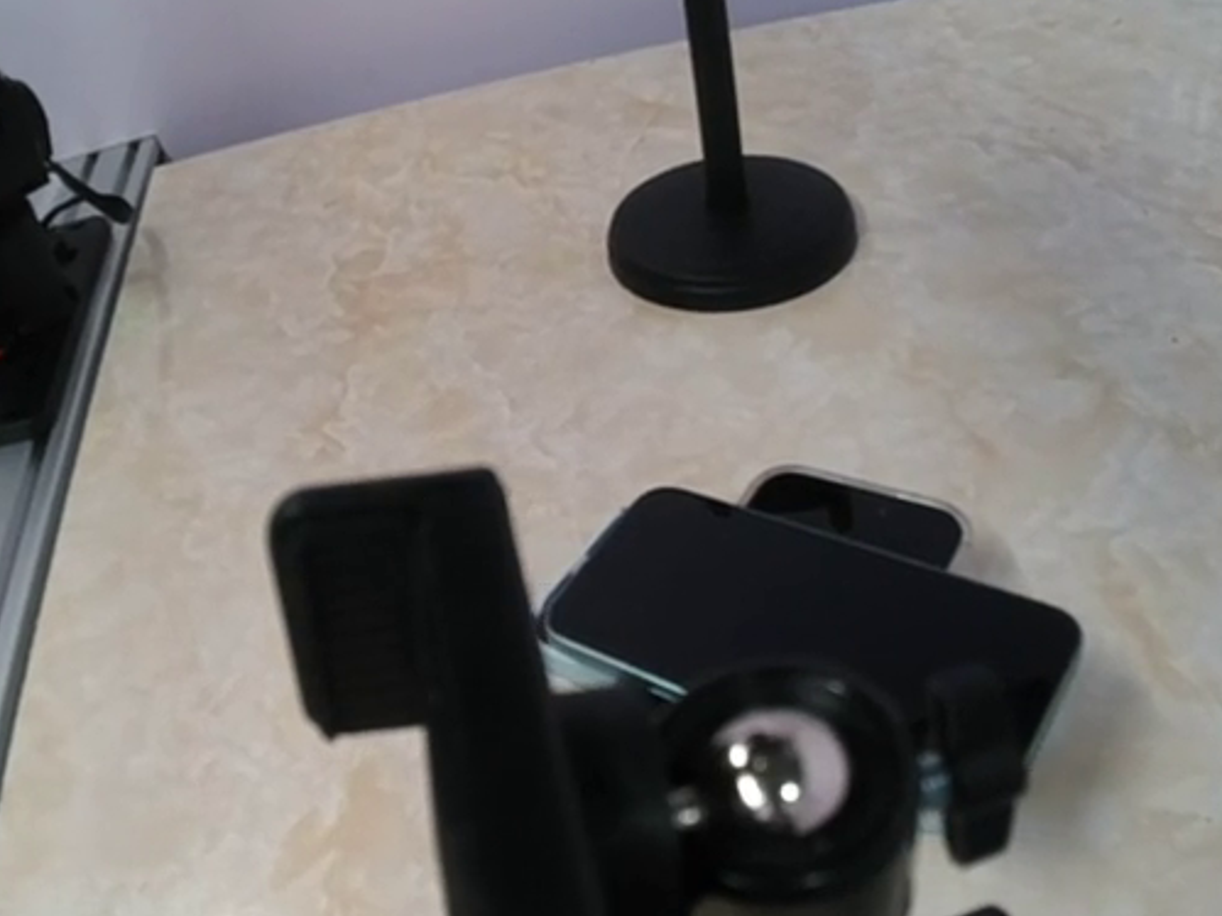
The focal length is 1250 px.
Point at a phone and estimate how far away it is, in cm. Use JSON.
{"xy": [694, 589], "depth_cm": 36.5}
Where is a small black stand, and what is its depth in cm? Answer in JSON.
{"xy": [733, 233], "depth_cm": 53.5}
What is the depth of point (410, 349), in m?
0.551
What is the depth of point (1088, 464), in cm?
40.9
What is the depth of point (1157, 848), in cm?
30.0
